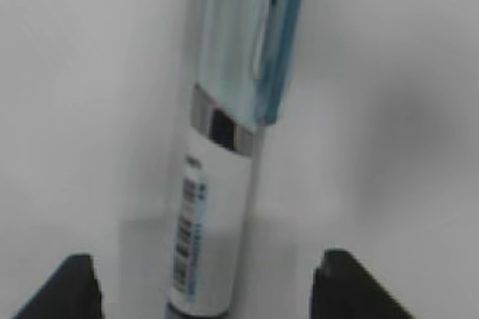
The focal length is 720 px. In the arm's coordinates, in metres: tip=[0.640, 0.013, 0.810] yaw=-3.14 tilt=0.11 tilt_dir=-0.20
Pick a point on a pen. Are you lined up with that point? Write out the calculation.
Pen: pixel (228, 135)
Going straight down, the gripper lands at: (204, 253)
Gap right in the picture ≈ 0.003 m
Gap up in the picture ≈ 0.022 m
Picture right, in the arm's axes = (cos(yaw), sin(yaw)) = (cos(-3.14), sin(-3.14)) = (-1.000, -0.002)
Picture up, in the arm's axes = (-sin(yaw), cos(yaw)) = (0.002, -1.000)
Move = gap right * picture right + gap up * picture up = 0.003 * (-1.000, -0.002) + 0.022 * (0.002, -1.000) = (-0.003, -0.022) m
New position = tip + move = (0.640, 0.013) + (-0.003, -0.022) = (0.637, -0.009) m
Distance to move = sqrt((-0.003)^2 + (-0.022)^2) = 0.022 m
Lined up (within 0.02 m)? 0.022 >= 0.02, so no
